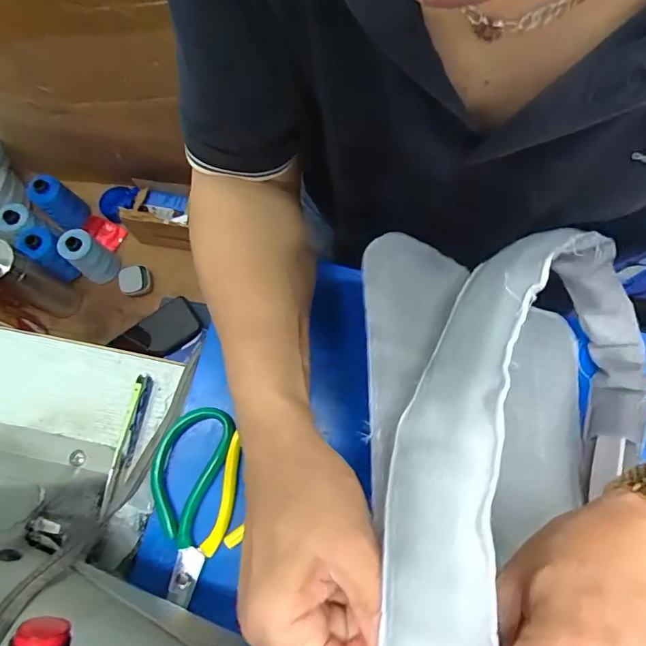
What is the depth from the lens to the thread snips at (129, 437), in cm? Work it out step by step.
Edge pixels: (146, 375), (104, 515)
True size across the line of sight ≈ 12.4 cm
Size in pixels = √((146 − 104)² + (515 − 375)²) = 146 px
Focal length ≈ 440 px
Depth = focal length × true size / size in pixels = 440 × 12.4 / 146 = 37.4 cm
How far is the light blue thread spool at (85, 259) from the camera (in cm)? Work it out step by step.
Edge pixels: (61, 235), (115, 278)
True size across the line of sight ≈ 12.4 cm
Size in pixels = √((115 − 61)² + (278 − 235)²) = 69 px
Depth = focal length × true size / size in pixels = 440 × 12.4 / 69 = 79.1 cm
